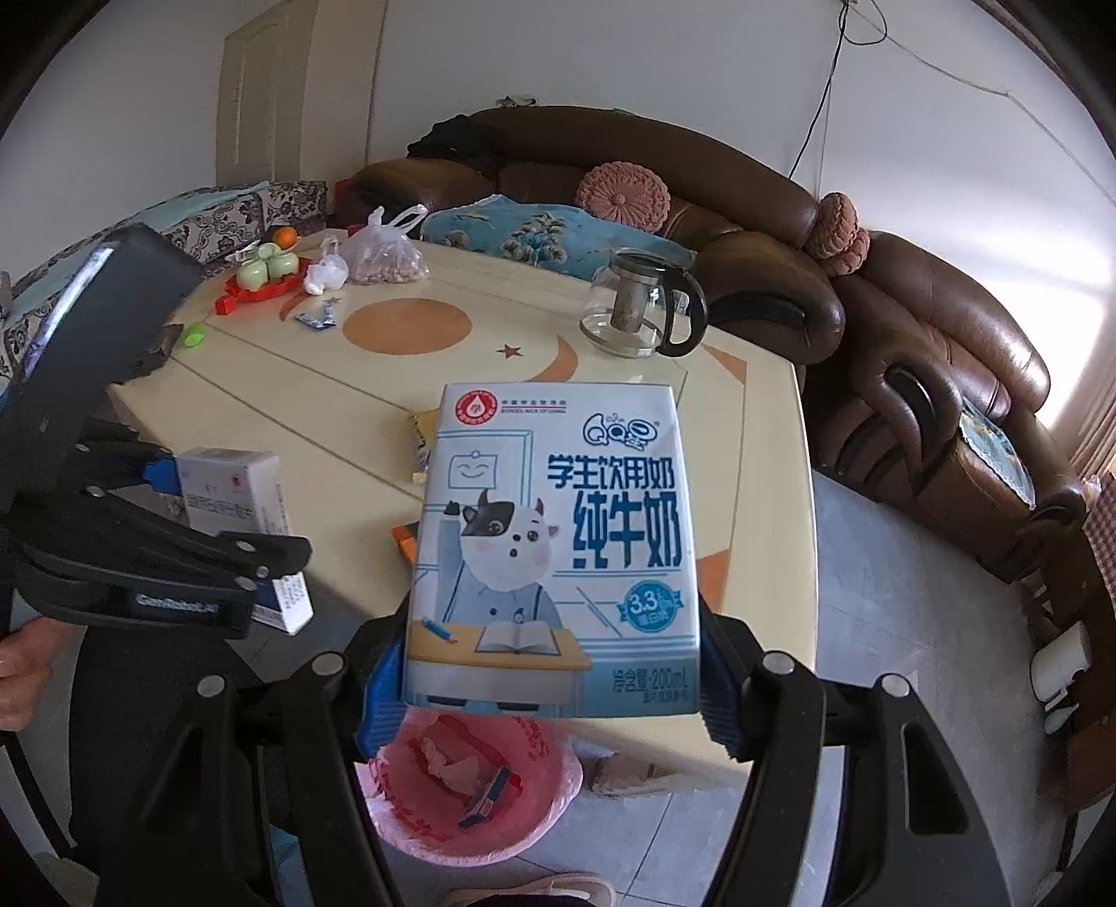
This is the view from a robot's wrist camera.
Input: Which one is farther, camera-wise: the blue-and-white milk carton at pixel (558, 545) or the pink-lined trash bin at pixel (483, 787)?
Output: the pink-lined trash bin
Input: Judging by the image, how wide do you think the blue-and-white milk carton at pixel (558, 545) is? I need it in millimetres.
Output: 62 millimetres
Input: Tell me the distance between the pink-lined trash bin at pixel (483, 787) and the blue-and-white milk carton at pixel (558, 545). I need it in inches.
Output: 26 inches
